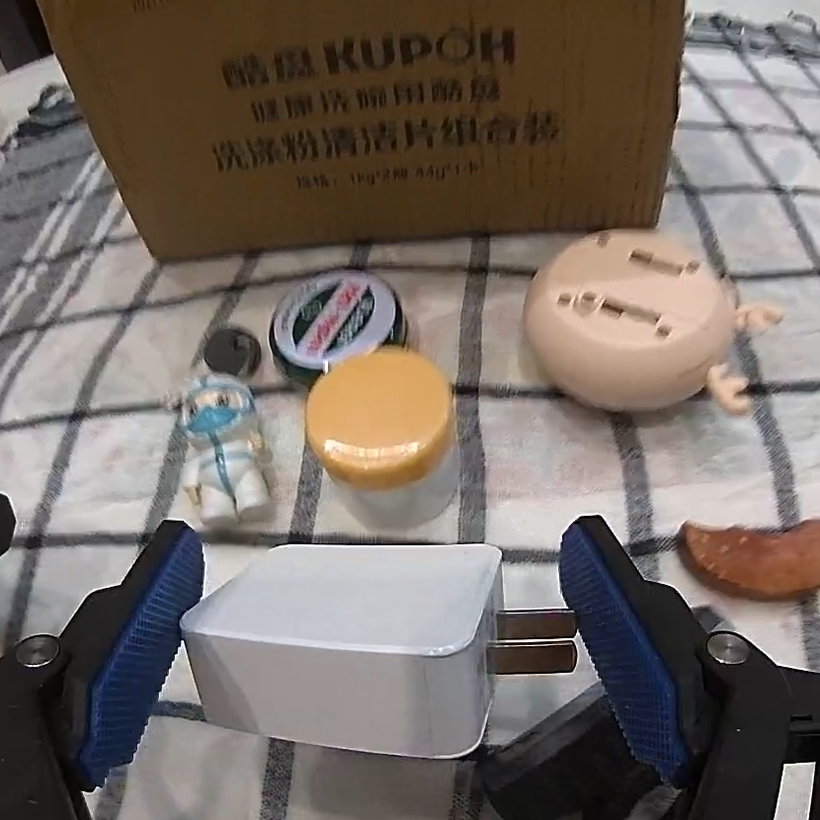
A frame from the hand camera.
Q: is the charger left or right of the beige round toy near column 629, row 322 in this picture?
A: left
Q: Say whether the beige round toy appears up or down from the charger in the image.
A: up
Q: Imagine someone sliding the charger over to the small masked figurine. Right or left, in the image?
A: left
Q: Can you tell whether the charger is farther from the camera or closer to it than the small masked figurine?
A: closer
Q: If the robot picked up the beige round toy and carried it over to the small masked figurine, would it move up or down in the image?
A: down
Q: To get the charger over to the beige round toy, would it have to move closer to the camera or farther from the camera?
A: farther
